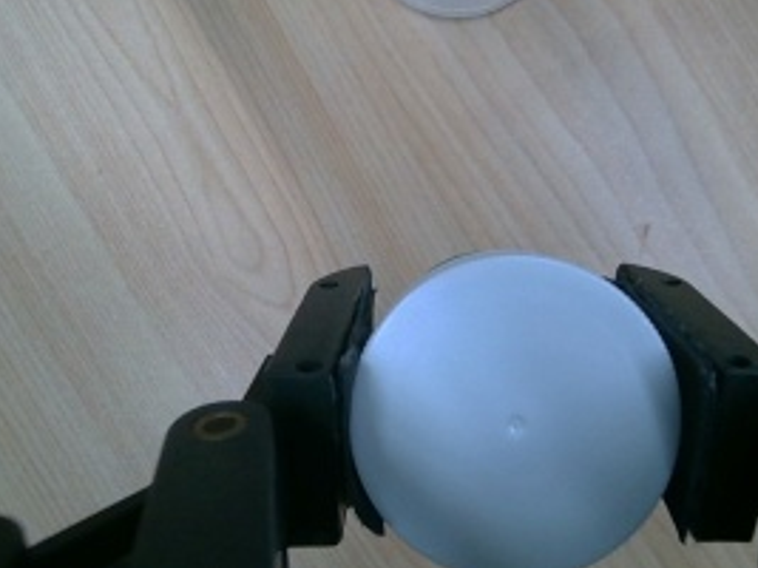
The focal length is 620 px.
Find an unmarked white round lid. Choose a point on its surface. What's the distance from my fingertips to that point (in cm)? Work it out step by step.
Where the fingertips would meet: at (490, 306), depth ≈ 11.2 cm
Unmarked white round lid: at (515, 404), depth ≈ 7.7 cm
Ahead = object depth - fingertip depth = 7.7 - 11.2 = -3.5 cm
Right of the fingertips ≈ 0.0 cm
Down from the fingertips ≈ 1.0 cm
Straight-line distance = √(ahead² + right² + down²) = √((-3.5)² + 0.0² + 1.0²) = 3.6 cm
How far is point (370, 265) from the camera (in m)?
0.181
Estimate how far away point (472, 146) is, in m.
0.184
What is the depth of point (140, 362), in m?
0.177
